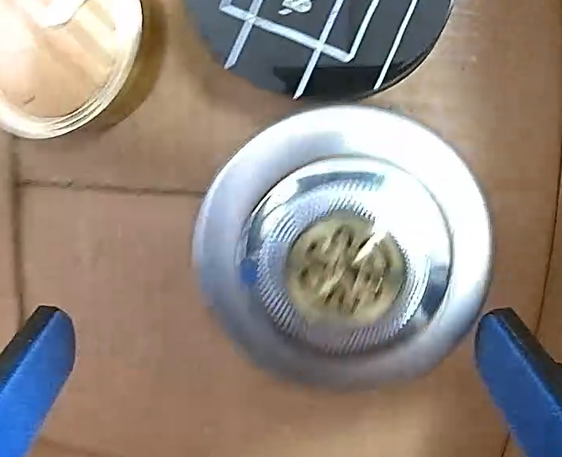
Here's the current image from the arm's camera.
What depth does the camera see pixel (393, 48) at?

0.112 metres

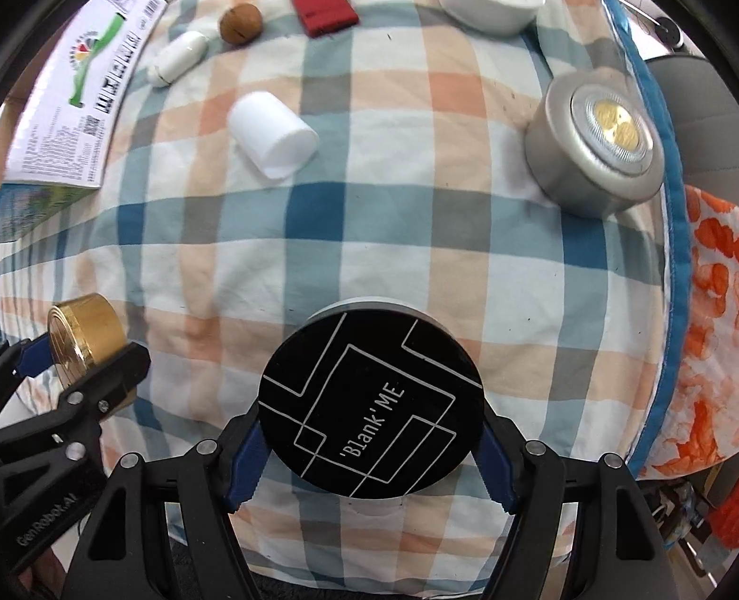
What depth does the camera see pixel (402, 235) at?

0.142 metres

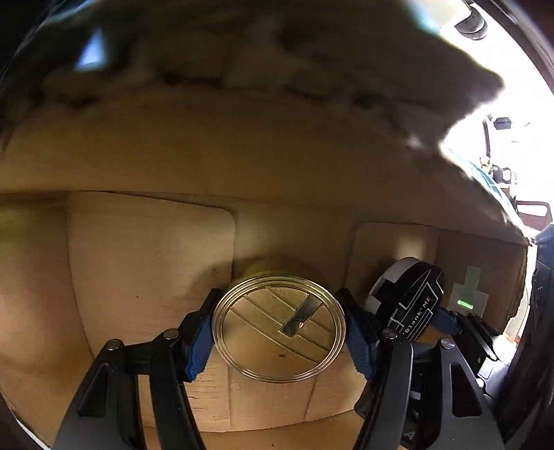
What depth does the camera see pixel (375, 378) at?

0.060 metres

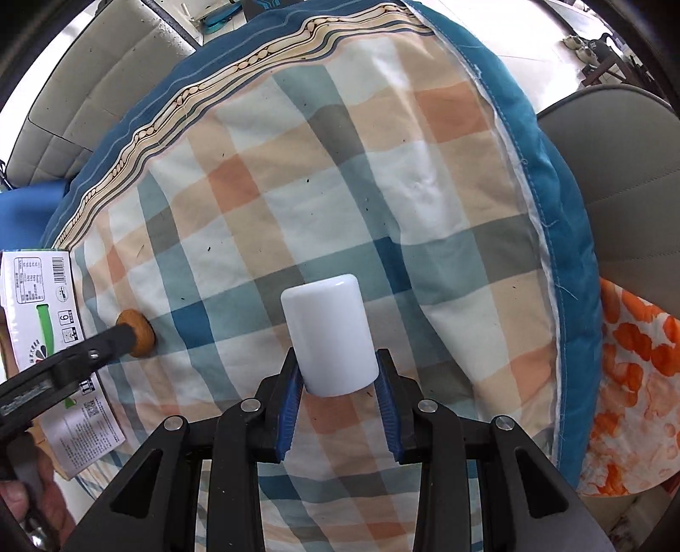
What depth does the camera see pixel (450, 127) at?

0.116 metres

